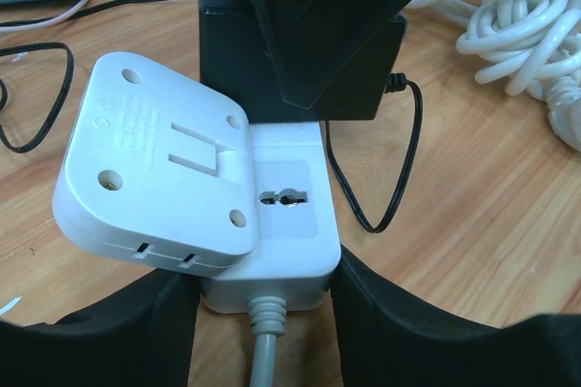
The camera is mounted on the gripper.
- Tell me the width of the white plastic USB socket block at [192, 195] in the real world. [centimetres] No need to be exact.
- 8 centimetres
